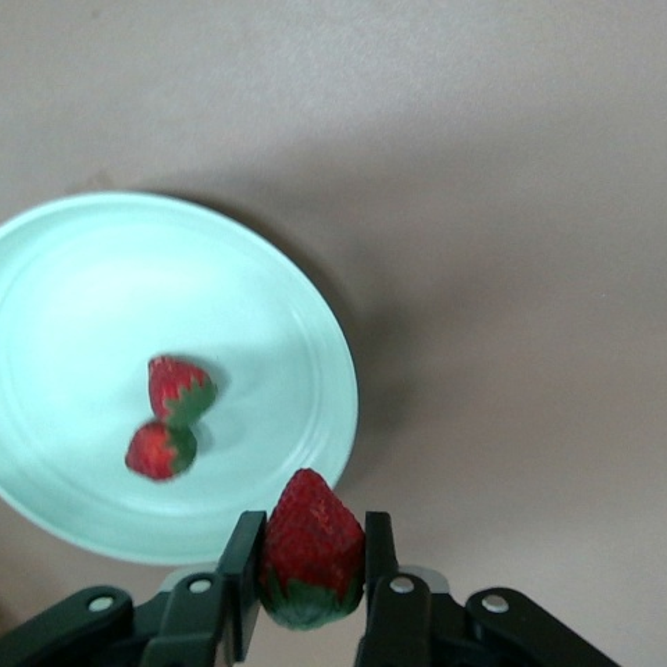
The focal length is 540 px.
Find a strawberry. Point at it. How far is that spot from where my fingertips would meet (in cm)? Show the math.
Where the fingertips would meet: at (313, 543), depth: about 16.4 cm
Strawberry: at (313, 545), depth: about 14.0 cm
Forward = object depth - fingertip depth = 14.0 - 16.4 = -2.4 cm
Right of the fingertips: about 0.1 cm
Down from the fingertips: about -0.9 cm
Total distance = sqrt(forward^2 + right^2 + down^2) = sqrt((-2.4)^2 + 0.1^2 + (-0.9)^2) = 2.6 cm
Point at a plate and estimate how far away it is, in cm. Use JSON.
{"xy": [88, 285], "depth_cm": 25.4}
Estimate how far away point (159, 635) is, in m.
0.094
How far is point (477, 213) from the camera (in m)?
0.250
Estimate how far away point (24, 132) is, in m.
0.234
